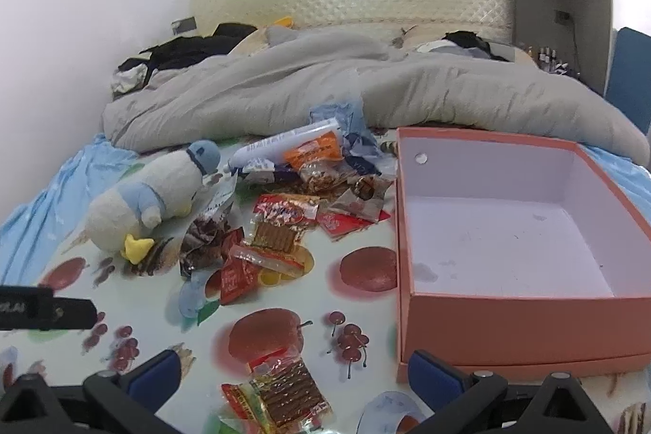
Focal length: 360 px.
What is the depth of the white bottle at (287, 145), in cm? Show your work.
Physical size ≈ 21.6 cm
Edges: (229, 165), (340, 128)
Size in pixels = √((340 − 229)² + (165 − 128)²) = 117 px
Depth = focal length × physical size / size in pixels = 360 × 21.6 / 117 = 66.5 cm
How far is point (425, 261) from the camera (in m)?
0.430
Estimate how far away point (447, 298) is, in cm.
23.1
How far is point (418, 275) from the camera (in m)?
0.413
